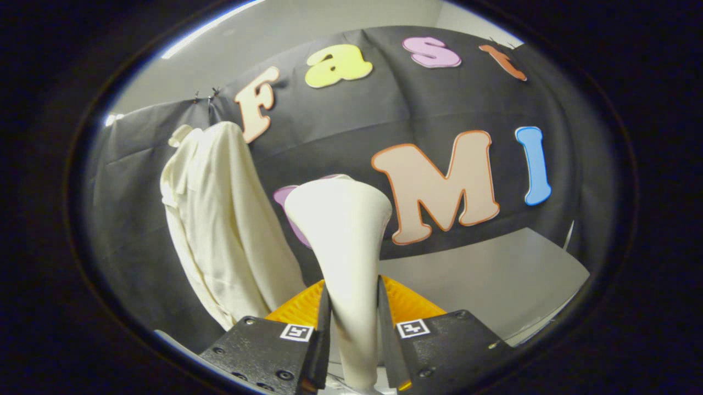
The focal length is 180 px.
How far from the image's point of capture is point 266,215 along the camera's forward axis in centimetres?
23.8

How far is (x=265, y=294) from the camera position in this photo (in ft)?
0.705

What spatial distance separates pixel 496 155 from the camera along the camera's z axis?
392 mm

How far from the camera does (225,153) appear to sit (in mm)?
198

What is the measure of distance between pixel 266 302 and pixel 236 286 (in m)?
0.055

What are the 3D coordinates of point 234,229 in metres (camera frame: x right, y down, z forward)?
(-0.167, 0.039, 0.205)

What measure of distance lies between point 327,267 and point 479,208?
0.508 metres

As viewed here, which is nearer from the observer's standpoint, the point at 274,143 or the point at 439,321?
the point at 439,321

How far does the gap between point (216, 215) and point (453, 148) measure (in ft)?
1.801

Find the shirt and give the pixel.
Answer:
(222, 225)

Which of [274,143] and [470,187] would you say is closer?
[470,187]

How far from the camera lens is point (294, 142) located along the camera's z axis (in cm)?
51.0

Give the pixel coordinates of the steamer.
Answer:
(345, 241)

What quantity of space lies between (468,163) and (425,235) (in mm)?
273

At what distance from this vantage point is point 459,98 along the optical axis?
0.373 m

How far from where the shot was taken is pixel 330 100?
0.459m

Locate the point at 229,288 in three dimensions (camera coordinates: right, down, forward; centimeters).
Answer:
(-20.1, 15.4, 20.3)

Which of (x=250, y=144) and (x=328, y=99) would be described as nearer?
(x=328, y=99)

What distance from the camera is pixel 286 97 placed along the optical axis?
1.588 ft
